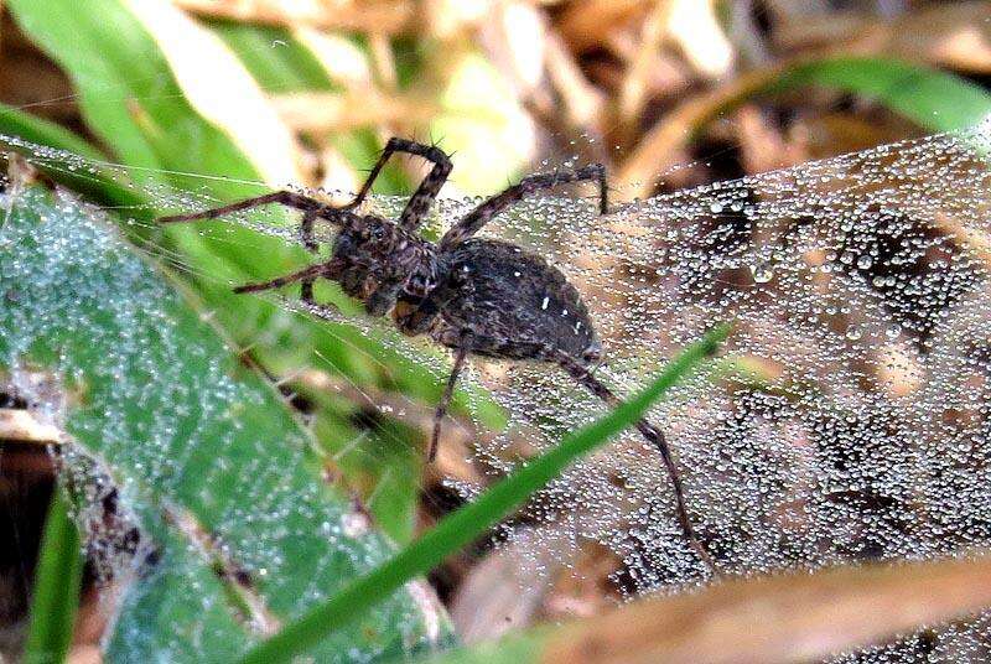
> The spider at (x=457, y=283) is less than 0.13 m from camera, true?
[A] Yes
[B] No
[A] Yes
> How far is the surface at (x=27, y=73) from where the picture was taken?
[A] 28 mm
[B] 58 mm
[B] 58 mm
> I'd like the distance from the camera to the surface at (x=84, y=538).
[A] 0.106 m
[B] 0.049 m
[B] 0.049 m
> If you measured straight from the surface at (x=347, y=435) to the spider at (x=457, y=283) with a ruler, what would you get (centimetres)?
0.7 cm.
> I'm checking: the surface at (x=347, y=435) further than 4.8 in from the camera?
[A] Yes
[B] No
[B] No
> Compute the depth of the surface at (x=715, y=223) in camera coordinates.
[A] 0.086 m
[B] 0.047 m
[B] 0.047 m
